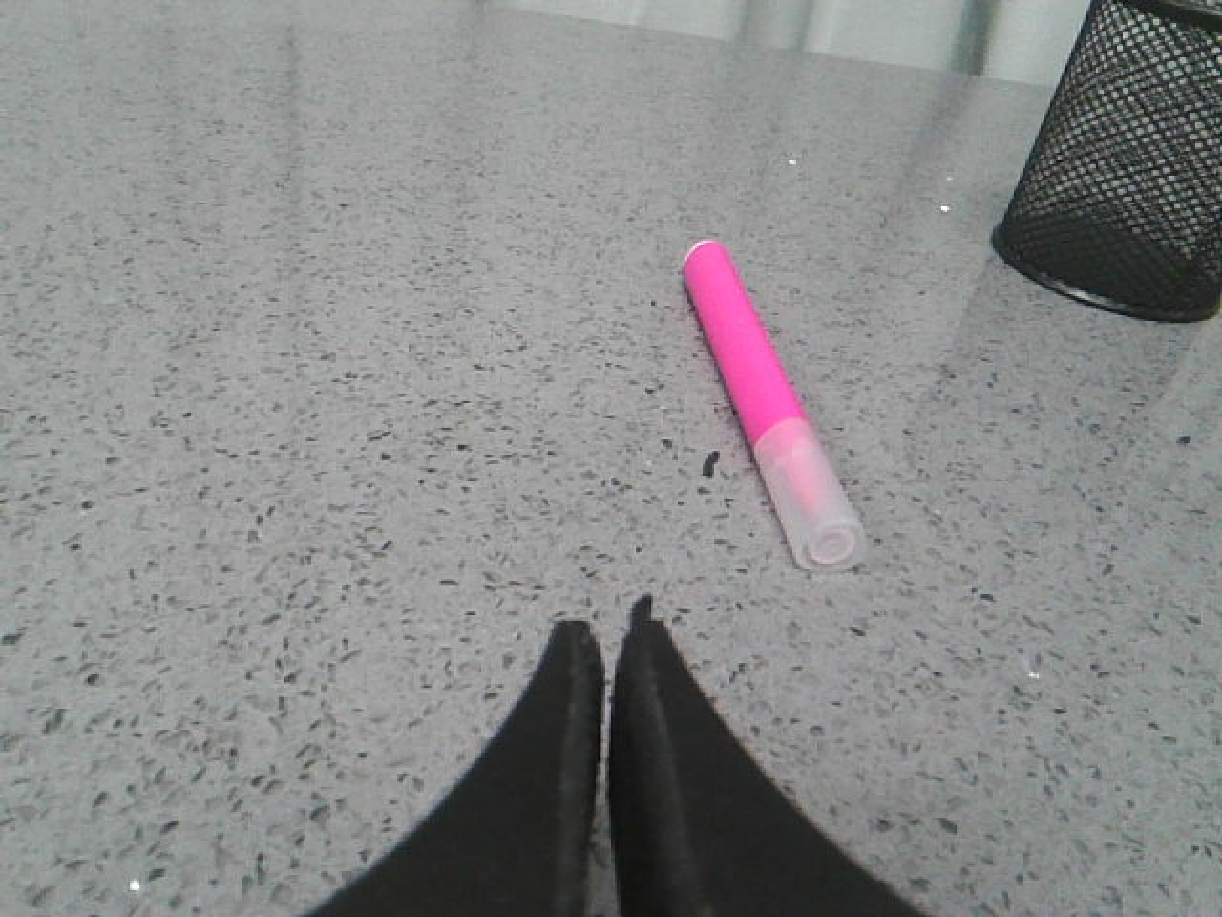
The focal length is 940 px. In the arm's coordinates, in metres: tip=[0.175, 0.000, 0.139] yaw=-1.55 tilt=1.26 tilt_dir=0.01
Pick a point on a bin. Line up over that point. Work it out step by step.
Bin: at (1127, 161)
Going straight down, the gripper lands at: (582, 859)
Offset right in the image: about 0.172 m
Offset up in the image: about 0.228 m
Image right, in the arm's axes = (cos(yaw), sin(yaw)) = (cos(-1.55), sin(-1.55)) = (0.021, -1.000)
Image up, in the arm's axes = (-sin(yaw), cos(yaw)) = (1.000, 0.021)
Move = offset right * image right + offset up * image up = 0.172 * (0.021, -1.000) + 0.228 * (1.000, 0.021) = (0.232, -0.167) m
Goal = tip + move = (0.175, 0.000) + (0.232, -0.167) = (0.407, -0.167) m
Length of the move = sqrt(0.232^2 + (-0.167)^2) = 0.286 m
Lined up before moving (within 0.02 m)? 0.286 >= 0.02, so no
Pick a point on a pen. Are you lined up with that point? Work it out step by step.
Pen: at (768, 402)
Going straight down, the gripper lands at: (582, 859)
Offset right in the image: about 0.041 m
Offset up in the image: about 0.109 m
Image right, in the arm's axes = (cos(yaw), sin(yaw)) = (cos(-1.55), sin(-1.55)) = (0.021, -1.000)
Image up, in the arm's axes = (-sin(yaw), cos(yaw)) = (1.000, 0.021)
Move = offset right * image right + offset up * image up = 0.041 * (0.021, -1.000) + 0.109 * (1.000, 0.021) = (0.110, -0.039) m
Goal = tip + move = (0.175, 0.000) + (0.110, -0.039) = (0.285, -0.039) m
Length of the move = sqrt(0.110^2 + (-0.039)^2) = 0.117 m
Lined up (within 0.02 m)? 0.117 >= 0.02, so no
